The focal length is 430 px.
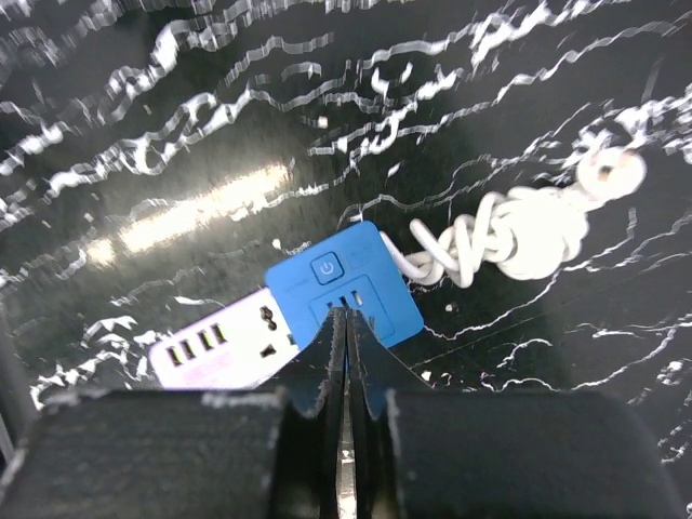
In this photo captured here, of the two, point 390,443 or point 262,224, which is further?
point 262,224

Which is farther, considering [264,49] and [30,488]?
[264,49]

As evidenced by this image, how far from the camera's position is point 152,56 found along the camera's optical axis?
29.5 centimetres

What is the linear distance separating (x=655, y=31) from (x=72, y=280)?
44.6 centimetres

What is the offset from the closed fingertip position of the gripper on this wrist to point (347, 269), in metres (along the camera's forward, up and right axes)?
(0.050, 0.017, 0.001)

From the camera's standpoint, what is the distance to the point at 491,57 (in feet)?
0.97

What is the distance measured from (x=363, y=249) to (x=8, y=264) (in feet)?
0.86

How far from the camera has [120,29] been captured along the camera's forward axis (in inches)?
11.65

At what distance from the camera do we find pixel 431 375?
0.29m

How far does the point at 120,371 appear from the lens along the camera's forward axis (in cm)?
29.0

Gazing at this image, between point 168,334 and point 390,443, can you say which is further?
point 168,334

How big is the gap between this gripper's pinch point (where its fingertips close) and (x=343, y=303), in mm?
53

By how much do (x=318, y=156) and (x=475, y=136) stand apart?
0.11 meters

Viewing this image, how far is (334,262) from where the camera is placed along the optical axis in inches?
7.81

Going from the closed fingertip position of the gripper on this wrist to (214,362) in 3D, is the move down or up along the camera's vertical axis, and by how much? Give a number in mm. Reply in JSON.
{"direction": "down", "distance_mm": 41}

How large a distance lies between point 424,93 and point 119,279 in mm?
248

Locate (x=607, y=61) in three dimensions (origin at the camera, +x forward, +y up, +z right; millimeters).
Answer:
(297, 144, 182)

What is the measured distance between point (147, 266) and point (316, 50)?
0.628 ft

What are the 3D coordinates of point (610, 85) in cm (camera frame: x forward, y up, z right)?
(29.6, 12.6, 18.4)

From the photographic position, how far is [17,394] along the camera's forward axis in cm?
29.0

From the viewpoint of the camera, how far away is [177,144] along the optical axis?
29.4 centimetres

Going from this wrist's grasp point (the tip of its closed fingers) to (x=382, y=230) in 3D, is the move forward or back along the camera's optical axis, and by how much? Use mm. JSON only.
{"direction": "forward", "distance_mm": 143}

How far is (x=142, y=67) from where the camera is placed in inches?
11.62

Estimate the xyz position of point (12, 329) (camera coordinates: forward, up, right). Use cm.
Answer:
(29.0, -4.5, -23.4)
